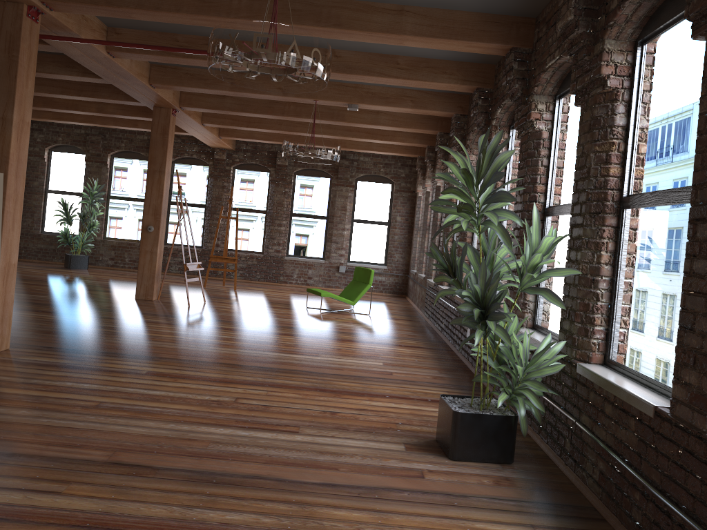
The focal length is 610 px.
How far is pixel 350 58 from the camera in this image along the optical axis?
22.4ft

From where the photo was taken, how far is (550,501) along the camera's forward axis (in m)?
3.33

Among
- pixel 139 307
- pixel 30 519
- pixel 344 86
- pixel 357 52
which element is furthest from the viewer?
pixel 139 307

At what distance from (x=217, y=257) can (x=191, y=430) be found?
29.0ft

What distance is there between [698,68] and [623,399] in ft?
5.66

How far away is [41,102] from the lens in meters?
11.2

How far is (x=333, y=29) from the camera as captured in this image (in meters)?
5.36

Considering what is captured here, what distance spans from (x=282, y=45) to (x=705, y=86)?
7.33ft

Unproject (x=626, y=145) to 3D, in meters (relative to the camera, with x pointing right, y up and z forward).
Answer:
(1.68, 0.56, 3.76)

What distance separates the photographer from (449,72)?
6819 mm

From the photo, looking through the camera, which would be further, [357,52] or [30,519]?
[357,52]

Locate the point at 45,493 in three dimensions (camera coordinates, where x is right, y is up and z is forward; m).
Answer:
(-1.44, -1.20, 2.86)

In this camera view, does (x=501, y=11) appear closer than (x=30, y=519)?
No

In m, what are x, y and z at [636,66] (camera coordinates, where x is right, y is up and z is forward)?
(1.73, 1.04, 3.73)

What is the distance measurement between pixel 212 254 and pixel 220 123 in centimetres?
285

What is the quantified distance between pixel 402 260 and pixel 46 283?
7616 mm

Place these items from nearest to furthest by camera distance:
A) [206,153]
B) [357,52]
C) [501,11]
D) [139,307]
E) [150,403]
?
1. [150,403]
2. [501,11]
3. [357,52]
4. [139,307]
5. [206,153]

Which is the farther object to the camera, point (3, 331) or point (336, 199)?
point (336, 199)

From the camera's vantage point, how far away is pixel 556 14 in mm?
4760

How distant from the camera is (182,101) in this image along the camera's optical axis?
9730 mm

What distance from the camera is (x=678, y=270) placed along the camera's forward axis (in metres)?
3.06

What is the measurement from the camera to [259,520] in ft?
9.16

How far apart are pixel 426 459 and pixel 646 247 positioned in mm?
1814
